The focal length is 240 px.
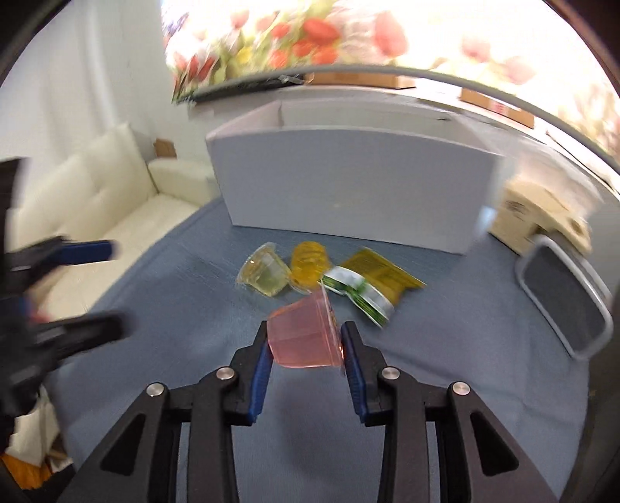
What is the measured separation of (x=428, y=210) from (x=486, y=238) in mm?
116

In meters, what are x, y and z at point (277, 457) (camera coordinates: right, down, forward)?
(-0.019, 0.125, 0.119)

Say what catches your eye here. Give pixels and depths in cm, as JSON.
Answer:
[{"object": "pale yellow jelly cup", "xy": [265, 271], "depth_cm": 19.9}, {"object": "white box", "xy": [348, 185], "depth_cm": 21.1}, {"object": "pink jelly cup", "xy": [306, 336], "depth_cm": 10.7}, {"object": "orange-yellow jelly cup", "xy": [309, 262], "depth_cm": 20.6}, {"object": "yellow-green snack packet", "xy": [367, 283], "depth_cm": 18.5}]

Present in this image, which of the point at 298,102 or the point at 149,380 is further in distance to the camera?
the point at 298,102

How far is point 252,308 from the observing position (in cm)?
20.3

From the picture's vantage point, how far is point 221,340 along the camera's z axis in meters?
0.184

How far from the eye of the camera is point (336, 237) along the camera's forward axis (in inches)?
10.17

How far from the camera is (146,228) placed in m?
0.789

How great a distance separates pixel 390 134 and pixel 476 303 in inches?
6.67

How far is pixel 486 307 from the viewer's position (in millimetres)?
176

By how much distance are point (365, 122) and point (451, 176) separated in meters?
0.218

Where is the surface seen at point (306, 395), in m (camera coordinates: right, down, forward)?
(0.000, 0.089, 0.149)

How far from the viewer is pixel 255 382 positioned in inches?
3.04

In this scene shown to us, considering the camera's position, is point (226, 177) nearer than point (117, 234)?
Yes

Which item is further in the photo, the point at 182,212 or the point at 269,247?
the point at 182,212

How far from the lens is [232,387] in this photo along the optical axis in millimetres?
73

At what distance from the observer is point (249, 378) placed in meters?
0.077

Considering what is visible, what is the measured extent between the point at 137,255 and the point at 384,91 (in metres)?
0.862
